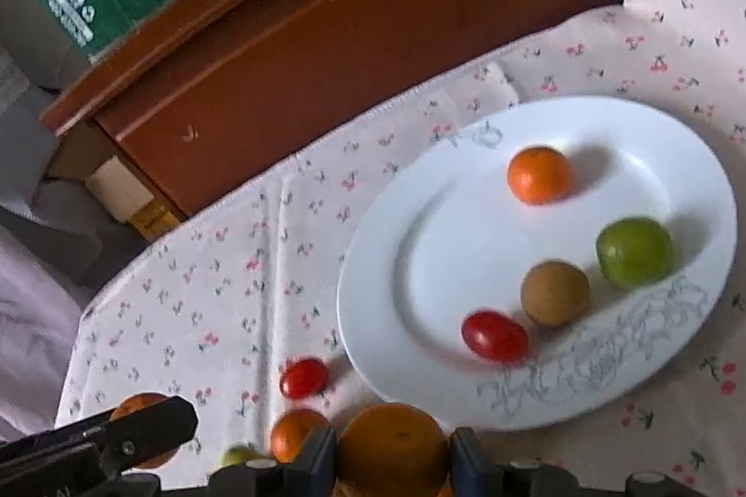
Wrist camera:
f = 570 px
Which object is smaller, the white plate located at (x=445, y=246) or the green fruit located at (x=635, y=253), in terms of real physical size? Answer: green fruit
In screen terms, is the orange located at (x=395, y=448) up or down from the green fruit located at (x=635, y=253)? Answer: down
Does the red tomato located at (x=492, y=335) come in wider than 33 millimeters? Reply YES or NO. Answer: NO
